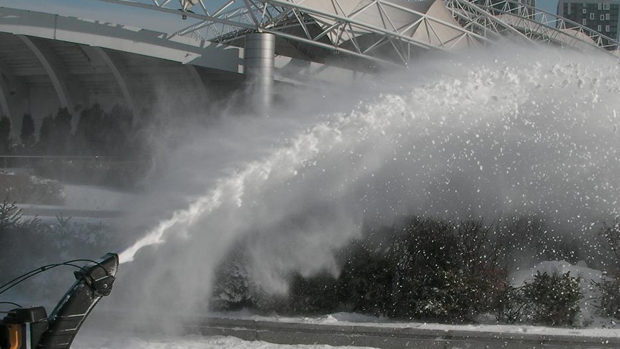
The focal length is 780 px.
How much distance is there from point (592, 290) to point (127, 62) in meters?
35.5

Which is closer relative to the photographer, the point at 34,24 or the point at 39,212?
the point at 39,212

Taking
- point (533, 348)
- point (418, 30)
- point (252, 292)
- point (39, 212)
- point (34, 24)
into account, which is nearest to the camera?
point (533, 348)

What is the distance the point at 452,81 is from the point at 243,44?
31.1 metres

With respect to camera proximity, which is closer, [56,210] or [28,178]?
[56,210]

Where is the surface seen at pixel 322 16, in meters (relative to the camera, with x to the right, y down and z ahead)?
(0.50, -5.75, 28.92)

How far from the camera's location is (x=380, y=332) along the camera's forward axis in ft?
24.5

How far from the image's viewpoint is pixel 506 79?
9631 mm

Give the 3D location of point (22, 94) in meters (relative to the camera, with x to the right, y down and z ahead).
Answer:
(-15.88, -4.37, 45.30)

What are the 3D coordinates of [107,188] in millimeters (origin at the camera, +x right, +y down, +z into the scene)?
(-5444, 402, 21671)

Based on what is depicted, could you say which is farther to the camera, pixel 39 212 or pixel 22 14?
pixel 22 14

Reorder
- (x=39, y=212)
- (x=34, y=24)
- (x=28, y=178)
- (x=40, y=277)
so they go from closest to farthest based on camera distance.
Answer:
1. (x=40, y=277)
2. (x=39, y=212)
3. (x=28, y=178)
4. (x=34, y=24)

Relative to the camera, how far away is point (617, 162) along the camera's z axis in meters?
9.95

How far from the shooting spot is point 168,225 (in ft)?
23.1

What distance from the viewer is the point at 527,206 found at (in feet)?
33.2

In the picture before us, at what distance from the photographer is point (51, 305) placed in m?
9.66

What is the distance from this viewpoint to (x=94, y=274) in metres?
4.33

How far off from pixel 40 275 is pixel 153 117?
30351mm

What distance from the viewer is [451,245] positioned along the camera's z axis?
29.2 feet

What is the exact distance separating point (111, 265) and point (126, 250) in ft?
3.28

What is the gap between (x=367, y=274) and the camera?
344 inches

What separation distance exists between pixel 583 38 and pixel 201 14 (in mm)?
25098

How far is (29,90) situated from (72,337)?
43786 millimetres
